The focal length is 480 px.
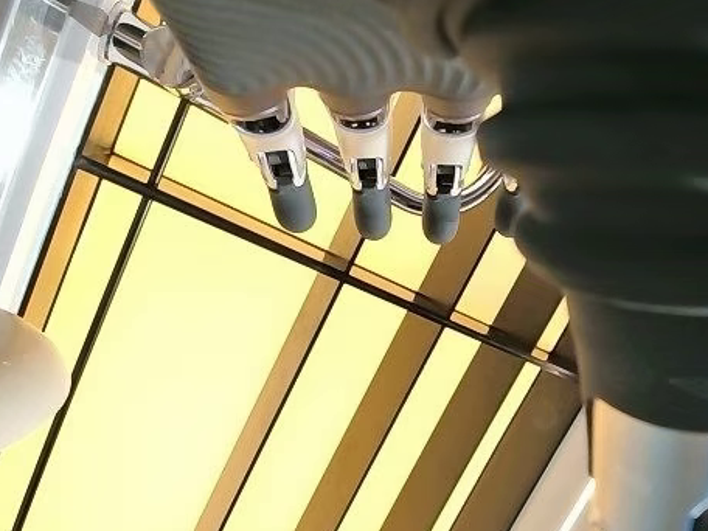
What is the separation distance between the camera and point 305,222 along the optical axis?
19.1cm

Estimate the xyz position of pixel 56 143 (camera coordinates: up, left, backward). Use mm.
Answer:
(115, 287, -533)

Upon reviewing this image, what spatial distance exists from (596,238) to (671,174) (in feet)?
0.034

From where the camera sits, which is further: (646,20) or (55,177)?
(55,177)

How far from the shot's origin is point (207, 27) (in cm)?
8.7

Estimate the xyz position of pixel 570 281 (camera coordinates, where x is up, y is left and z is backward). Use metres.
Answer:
(-0.002, -0.029, -0.062)

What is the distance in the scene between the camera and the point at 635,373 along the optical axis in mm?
59

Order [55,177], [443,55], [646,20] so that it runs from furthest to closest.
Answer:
1. [55,177]
2. [443,55]
3. [646,20]

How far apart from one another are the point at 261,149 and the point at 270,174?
1.5 cm

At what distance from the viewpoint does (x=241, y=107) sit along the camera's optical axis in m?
0.118

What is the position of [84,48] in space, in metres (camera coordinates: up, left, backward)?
(0.188, 0.235, -0.492)

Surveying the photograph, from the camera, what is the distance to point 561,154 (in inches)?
2.21

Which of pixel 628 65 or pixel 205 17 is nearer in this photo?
pixel 628 65

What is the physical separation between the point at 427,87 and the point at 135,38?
45.3 cm

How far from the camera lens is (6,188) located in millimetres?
491

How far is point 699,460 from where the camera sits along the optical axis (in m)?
0.057

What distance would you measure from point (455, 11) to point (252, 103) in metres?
0.066

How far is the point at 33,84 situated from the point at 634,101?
534 millimetres

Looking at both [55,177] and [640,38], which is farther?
[55,177]

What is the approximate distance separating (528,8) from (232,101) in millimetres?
74

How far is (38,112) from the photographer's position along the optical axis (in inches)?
19.31

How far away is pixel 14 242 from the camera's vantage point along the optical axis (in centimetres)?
53.0

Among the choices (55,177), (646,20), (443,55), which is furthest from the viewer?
(55,177)
